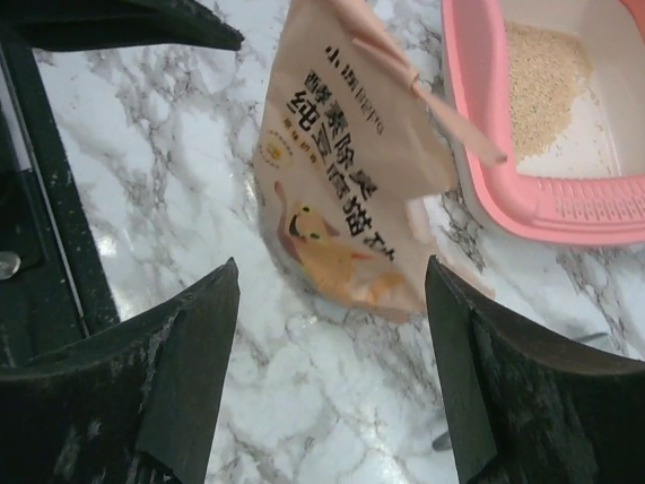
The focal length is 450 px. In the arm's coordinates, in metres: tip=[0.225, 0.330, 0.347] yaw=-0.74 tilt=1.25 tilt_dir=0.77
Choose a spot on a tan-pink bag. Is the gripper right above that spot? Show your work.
Tan-pink bag: pixel (348, 155)
Spot straight below the gripper: (292, 351)
Error right in the image ≈ 0.028 m
Error up in the image ≈ 0.118 m
Image right, in the arm's axes = (cos(yaw), sin(yaw)) = (cos(-0.74), sin(-0.74)) = (0.738, -0.674)
Image up, in the arm's axes = (-sin(yaw), cos(yaw)) = (0.674, 0.738)
Move = error right * image right + error up * image up = 0.028 * (0.738, -0.674) + 0.118 * (0.674, 0.738) = (0.100, 0.068) m
Goal = tip + move = (0.225, 0.330) + (0.100, 0.068) = (0.325, 0.398) m
Length of the move = sqrt(0.100^2 + 0.068^2) = 0.121 m
Lined up (within 0.02 m)? 0.121 >= 0.02, so no
